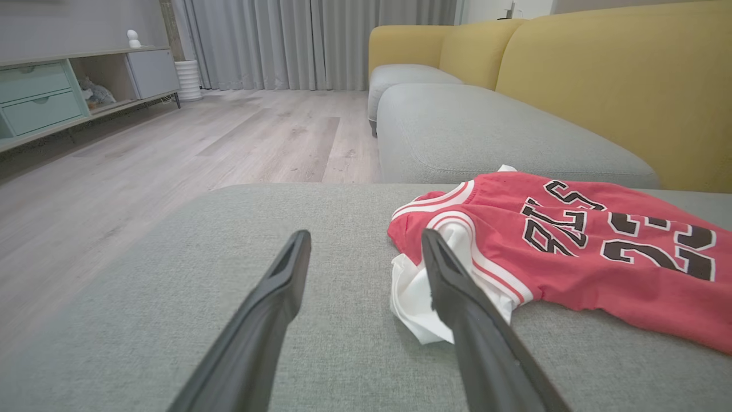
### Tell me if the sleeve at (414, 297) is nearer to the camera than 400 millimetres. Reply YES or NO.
YES

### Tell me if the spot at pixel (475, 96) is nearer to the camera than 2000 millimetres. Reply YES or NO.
YES

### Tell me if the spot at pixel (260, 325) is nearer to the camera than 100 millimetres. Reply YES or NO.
YES

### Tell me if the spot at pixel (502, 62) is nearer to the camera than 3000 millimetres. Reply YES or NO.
YES

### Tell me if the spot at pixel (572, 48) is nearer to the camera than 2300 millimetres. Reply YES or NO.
YES

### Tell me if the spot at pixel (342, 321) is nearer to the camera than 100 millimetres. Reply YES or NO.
NO

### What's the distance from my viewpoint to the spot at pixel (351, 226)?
304 millimetres from the camera.

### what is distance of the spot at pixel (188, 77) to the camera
2603 millimetres.

